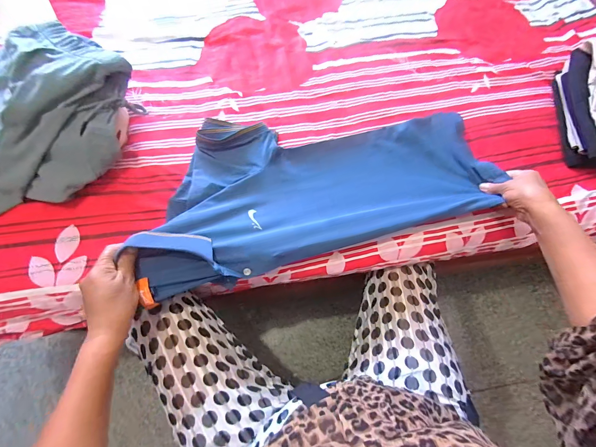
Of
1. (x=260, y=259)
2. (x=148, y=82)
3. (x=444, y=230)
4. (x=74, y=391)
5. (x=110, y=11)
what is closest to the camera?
(x=74, y=391)

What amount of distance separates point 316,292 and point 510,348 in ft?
2.042

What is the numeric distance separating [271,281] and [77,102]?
0.438m

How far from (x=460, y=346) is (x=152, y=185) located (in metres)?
0.993

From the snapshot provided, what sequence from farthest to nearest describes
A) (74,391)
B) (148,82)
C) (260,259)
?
(148,82) → (260,259) → (74,391)

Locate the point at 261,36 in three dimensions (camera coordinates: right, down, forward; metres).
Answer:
(-0.090, -0.459, 0.666)

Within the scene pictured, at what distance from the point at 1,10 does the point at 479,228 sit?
113.7cm

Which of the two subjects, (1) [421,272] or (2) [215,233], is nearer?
(2) [215,233]

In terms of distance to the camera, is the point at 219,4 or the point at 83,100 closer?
the point at 83,100

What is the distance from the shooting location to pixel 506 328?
875mm

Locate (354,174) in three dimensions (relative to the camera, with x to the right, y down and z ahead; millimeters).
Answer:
(112, -96, 534)

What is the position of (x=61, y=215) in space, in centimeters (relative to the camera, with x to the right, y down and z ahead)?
(-41.4, -1.4, 47.5)

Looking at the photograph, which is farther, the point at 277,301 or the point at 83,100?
the point at 277,301

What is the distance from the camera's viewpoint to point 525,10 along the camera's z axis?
735 millimetres

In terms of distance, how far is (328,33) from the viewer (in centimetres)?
68.1

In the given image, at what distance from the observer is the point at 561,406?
339mm

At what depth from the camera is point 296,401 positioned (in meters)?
0.372

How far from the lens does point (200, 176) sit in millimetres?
494

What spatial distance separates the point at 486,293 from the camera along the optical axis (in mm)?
925

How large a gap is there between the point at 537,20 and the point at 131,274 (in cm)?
112.6

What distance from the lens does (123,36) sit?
62.6 cm

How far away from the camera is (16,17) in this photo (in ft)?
2.055

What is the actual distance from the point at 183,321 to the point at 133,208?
0.731 feet
